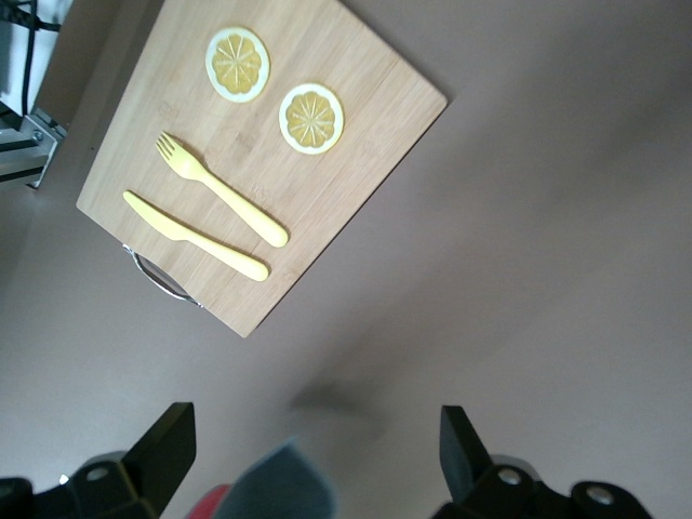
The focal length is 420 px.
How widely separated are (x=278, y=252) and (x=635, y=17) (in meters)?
0.35

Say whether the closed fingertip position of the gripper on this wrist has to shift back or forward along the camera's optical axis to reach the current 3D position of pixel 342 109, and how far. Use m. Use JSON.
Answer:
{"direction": "forward", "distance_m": 0.198}

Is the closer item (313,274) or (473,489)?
(473,489)

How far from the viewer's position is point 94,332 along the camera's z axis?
1.778ft

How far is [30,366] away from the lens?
59.4 cm

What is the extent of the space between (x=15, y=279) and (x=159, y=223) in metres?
0.25

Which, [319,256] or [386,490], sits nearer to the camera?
[319,256]

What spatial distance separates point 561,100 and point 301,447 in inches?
19.20

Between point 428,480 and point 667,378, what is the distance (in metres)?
0.29

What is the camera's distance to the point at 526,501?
96 millimetres

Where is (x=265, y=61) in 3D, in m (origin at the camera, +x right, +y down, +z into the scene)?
(-0.072, -0.172, 0.358)

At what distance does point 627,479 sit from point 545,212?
1.089ft

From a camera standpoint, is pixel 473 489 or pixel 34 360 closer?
pixel 473 489

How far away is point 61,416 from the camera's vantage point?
2.054 ft

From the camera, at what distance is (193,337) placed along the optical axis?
51.1 centimetres

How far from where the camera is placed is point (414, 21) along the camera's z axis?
33.5 centimetres

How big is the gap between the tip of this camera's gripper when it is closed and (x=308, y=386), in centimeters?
35.3

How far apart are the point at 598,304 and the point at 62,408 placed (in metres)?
0.72

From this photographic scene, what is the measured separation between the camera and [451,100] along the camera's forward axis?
0.35 m

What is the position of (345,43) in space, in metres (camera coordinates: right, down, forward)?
(-0.003, -0.179, 0.342)

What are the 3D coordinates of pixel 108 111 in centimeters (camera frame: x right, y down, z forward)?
(-24.2, -15.1, 41.8)

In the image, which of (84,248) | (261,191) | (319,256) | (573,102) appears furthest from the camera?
(84,248)

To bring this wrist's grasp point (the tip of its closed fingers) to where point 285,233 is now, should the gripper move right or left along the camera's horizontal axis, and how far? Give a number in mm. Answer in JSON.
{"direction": "left", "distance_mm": 52}

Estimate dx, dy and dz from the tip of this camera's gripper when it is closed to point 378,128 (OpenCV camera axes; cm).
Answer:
(3.7, -17.5, 20.0)

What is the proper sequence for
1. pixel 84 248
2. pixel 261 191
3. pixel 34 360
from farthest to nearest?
pixel 34 360
pixel 84 248
pixel 261 191

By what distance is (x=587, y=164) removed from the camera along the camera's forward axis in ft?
1.15

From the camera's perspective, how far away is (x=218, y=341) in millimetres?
505
